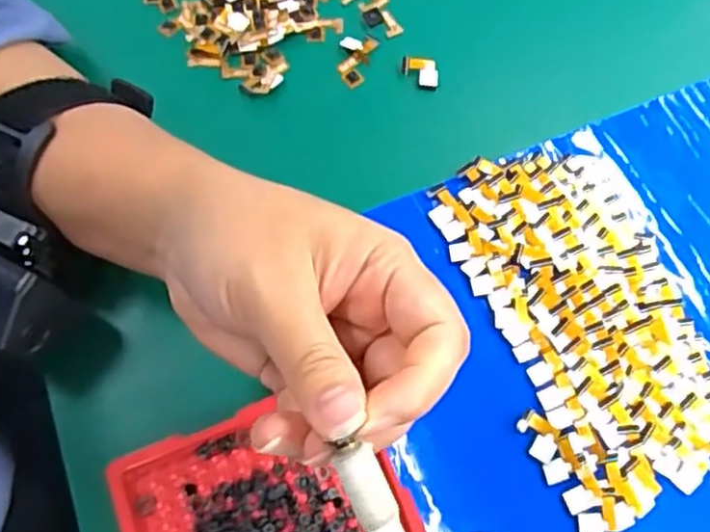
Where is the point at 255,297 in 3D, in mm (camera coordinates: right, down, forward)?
(-28, 9, 204)

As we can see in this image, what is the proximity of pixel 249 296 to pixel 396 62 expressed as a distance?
0.18 metres

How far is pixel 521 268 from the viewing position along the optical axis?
0.30 meters

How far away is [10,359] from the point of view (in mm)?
385

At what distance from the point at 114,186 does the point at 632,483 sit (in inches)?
8.69

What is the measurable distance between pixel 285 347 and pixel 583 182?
0.601 feet

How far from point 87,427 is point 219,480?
5.5cm

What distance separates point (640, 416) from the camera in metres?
0.28

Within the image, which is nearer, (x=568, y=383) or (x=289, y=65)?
(x=568, y=383)

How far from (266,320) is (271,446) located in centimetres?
3.5

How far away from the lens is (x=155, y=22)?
35.2 centimetres

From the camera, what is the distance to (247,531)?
26.4 cm

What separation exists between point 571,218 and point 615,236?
2.1cm

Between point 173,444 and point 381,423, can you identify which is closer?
point 381,423

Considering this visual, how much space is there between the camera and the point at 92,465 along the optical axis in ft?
0.89

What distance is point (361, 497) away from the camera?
18.2cm

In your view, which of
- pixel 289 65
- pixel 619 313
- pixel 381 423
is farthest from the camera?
pixel 289 65

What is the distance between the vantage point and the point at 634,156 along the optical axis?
0.32 m

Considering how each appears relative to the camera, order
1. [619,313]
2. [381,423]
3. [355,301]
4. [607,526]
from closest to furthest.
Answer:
[381,423] → [355,301] → [607,526] → [619,313]

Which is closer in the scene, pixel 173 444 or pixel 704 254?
pixel 173 444

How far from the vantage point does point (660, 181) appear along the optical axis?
319 millimetres

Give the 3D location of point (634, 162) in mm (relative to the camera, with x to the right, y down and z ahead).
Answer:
(131, -49, 322)

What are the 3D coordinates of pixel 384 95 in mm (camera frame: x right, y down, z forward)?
(15, -84, 343)
